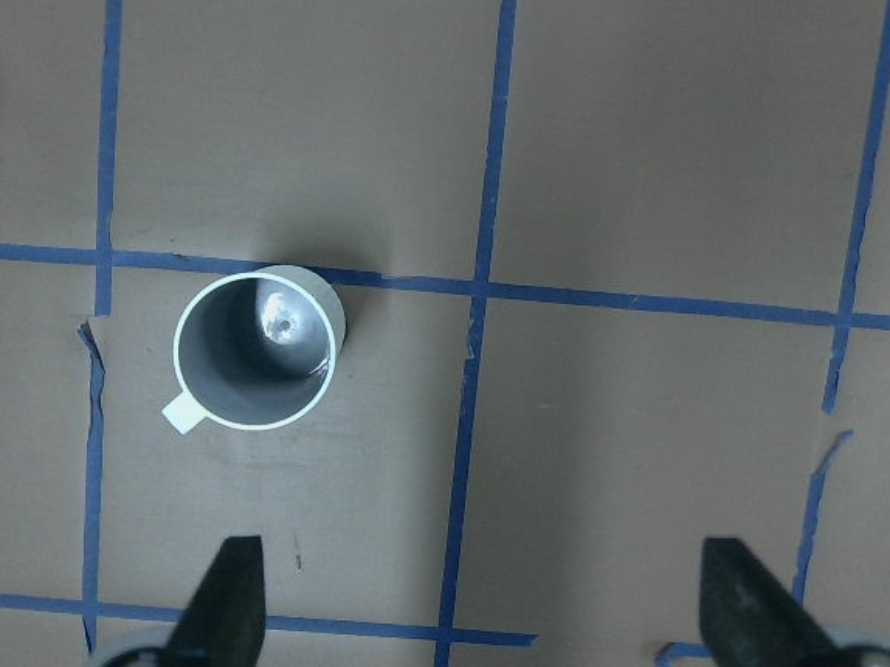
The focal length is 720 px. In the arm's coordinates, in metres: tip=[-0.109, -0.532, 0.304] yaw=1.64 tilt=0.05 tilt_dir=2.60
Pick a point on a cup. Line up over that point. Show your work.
Cup: pixel (259, 337)
Going straight down, the gripper lands at: (429, 353)
Error right in the picture ≈ -0.110 m
Error up in the picture ≈ 0.013 m
Picture right, in the arm's axes = (cos(yaw), sin(yaw)) = (cos(1.64), sin(1.64)) = (-0.069, 0.998)
Picture up, in the arm's axes = (-sin(yaw), cos(yaw)) = (-0.998, -0.069)
Move = error right * picture right + error up * picture up = -0.110 * (-0.069, 0.998) + 0.013 * (-0.998, -0.069) = (-0.005, -0.111) m
Goal = tip + move = (-0.109, -0.532) + (-0.005, -0.111) = (-0.114, -0.643) m
Distance to move = sqrt((-0.005)^2 + (-0.111)^2) = 0.111 m
Lined up before the move (within 0.02 m)? 0.111 >= 0.02, so no
